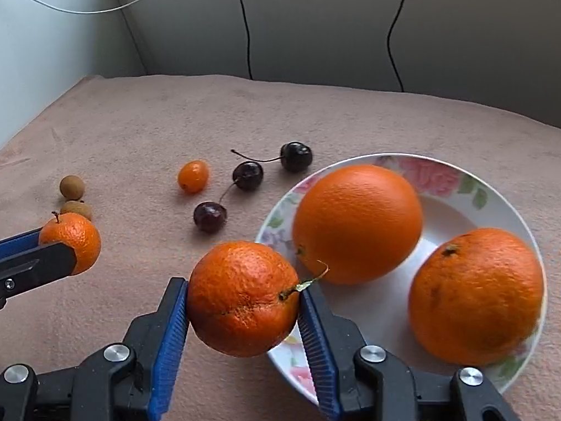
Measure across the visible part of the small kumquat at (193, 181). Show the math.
Actual size ≈ 2.9 cm
Edges: (193, 160), (193, 195)
Size in pixels = 195 - 160 = 35 px
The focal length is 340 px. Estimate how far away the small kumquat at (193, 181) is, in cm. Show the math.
Distance = focal length · actual size / size in pixels = 340 · 2.9 / 35 = 28.2 cm
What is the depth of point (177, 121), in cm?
36.7
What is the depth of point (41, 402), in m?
0.060
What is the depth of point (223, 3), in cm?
47.1
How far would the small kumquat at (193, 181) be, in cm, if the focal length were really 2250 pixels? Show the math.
Distance = focal length · actual size / size in pixels = 2250 · 2.9 / 35 = 186.4 cm
